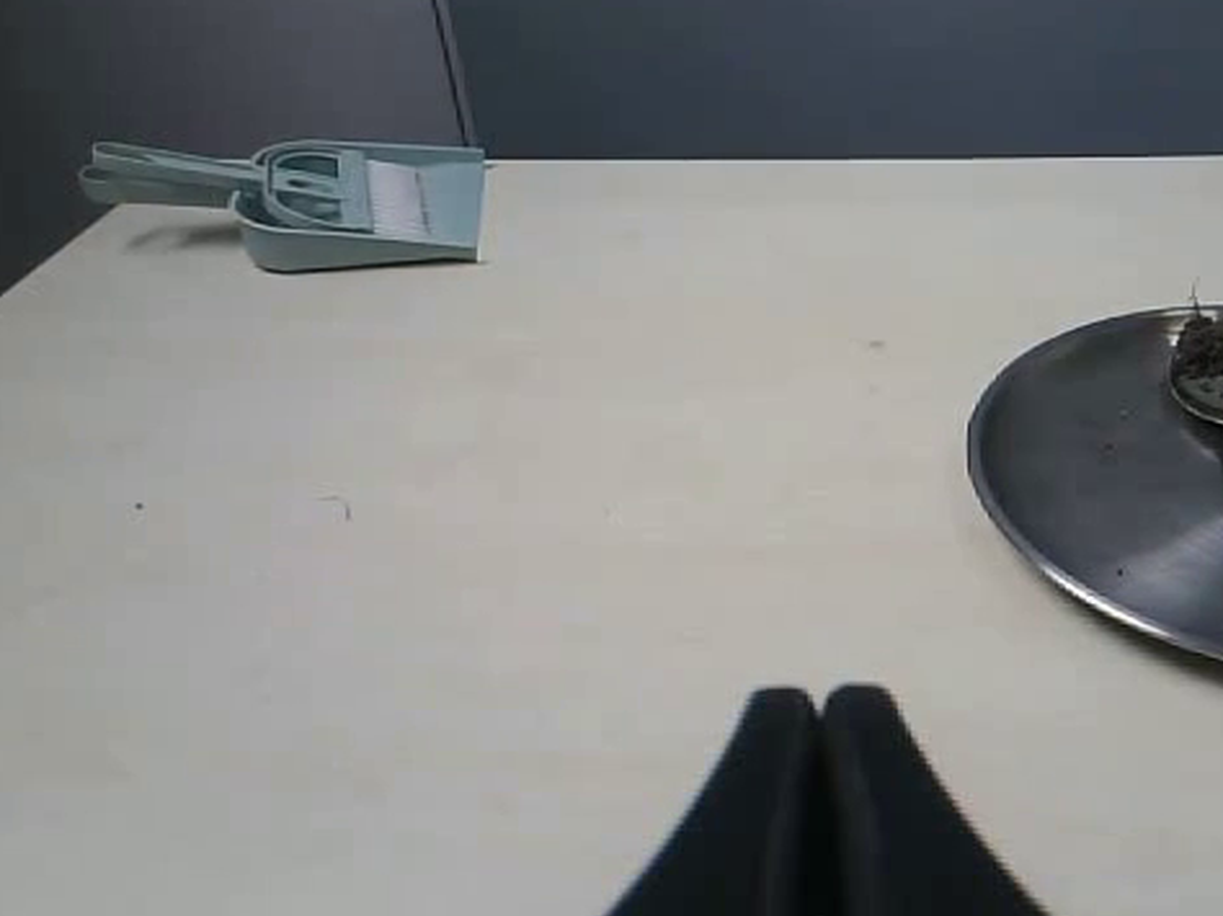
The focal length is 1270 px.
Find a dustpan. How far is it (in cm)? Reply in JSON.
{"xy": [347, 199], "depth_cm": 62.3}
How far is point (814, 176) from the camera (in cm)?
66.6
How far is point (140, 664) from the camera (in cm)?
38.1
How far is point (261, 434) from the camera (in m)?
0.481
